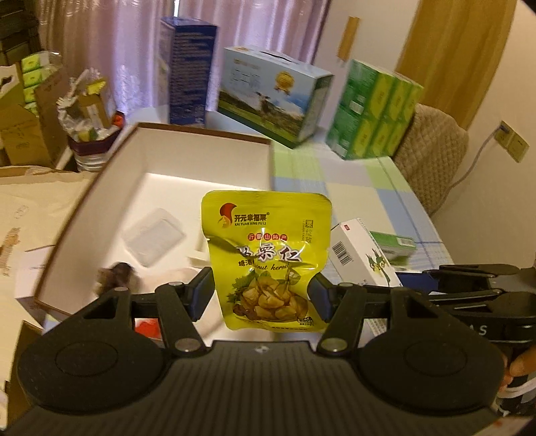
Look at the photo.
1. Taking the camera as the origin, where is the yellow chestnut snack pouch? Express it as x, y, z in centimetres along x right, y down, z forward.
(0.3, 1.6, 14.3)
